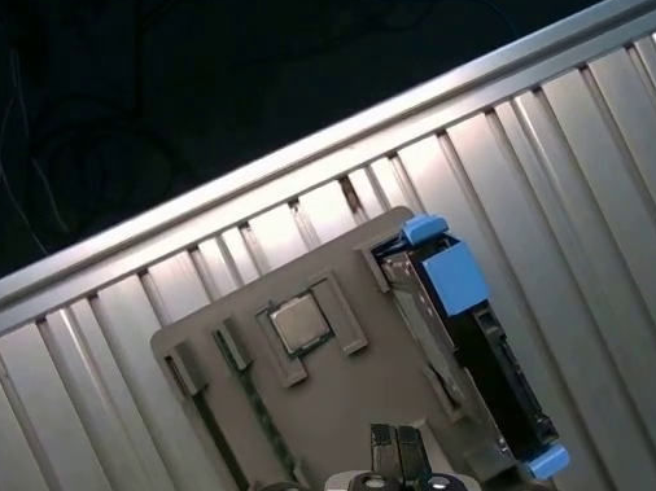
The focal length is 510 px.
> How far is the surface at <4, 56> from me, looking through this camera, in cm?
126.1
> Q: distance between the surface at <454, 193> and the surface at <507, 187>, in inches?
1.6
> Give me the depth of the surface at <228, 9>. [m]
1.217
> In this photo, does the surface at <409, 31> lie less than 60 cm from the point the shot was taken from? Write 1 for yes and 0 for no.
0
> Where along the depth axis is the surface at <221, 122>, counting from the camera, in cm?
120.9
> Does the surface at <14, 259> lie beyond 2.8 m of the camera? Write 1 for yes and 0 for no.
0
